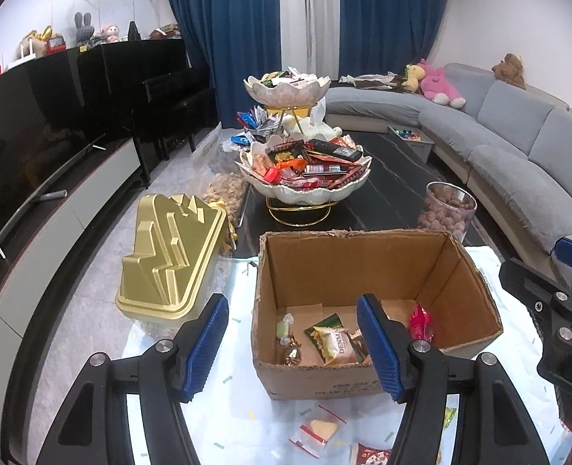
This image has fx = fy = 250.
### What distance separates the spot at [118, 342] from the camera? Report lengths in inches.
27.9 inches

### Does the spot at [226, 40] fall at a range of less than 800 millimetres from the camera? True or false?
False

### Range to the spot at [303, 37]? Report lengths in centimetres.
179.9 centimetres

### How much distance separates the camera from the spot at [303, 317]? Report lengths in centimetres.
33.9 centimetres

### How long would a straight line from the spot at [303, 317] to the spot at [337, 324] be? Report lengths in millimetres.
51 millimetres

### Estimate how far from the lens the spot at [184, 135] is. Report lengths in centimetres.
177.1 centimetres

